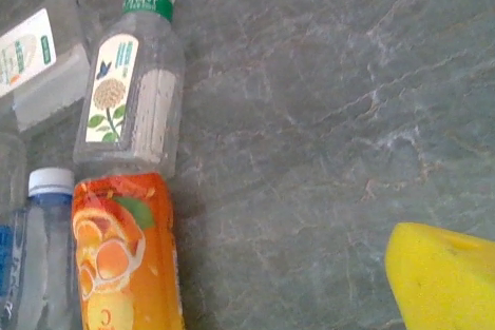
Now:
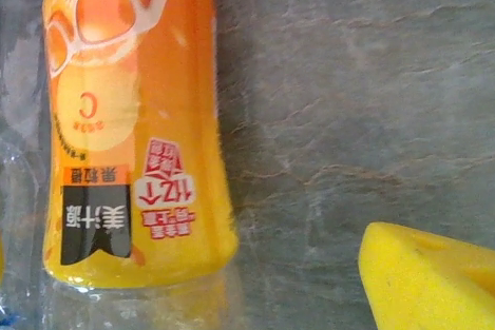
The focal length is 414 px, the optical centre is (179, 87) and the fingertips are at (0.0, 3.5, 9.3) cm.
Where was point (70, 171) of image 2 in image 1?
out of view
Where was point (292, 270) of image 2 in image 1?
out of view
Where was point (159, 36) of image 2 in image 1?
[142, 271]
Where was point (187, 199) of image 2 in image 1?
out of view
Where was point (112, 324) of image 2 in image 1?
out of view
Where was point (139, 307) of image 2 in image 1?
out of view
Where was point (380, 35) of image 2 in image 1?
[273, 247]
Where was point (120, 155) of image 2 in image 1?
out of view
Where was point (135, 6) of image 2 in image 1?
[128, 256]
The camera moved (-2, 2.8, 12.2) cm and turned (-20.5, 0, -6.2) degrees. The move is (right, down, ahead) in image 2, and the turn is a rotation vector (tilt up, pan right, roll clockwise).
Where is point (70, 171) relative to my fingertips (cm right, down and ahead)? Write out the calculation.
Same point in image 1: out of view, so can't triangulate
Estimated depth: about 11.7 cm
Right of the camera = (x - centre x) * depth / focal length = (70 - 179) * 11.7 / 414 = -3.1 cm
Down from the camera = (y - centre y) * depth / focal length = (171 - 87) * 11.7 / 414 = 2.4 cm
Offset = (right, down, depth) - fingertips = (-3.1, 2.4, 11.7) - (0.0, 3.5, 9.3) = (-3.1, -1.1, 2.4) cm
Between the fingers? no
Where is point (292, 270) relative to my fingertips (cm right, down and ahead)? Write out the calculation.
Same point in image 1: out of view, so can't triangulate
Estimated depth: about 14.7 cm
Right of the camera = (x - centre x) * depth / focal length = (292 - 179) * 14.7 / 414 = 4.0 cm
Down from the camera = (y - centre y) * depth / focal length = (270 - 87) * 14.7 / 414 = 6.5 cm
Offset = (right, down, depth) - fingertips = (4.0, 6.5, 14.7) - (0.0, 3.5, 9.3) = (4.0, 3.0, 5.4) cm
Between the fingers? no
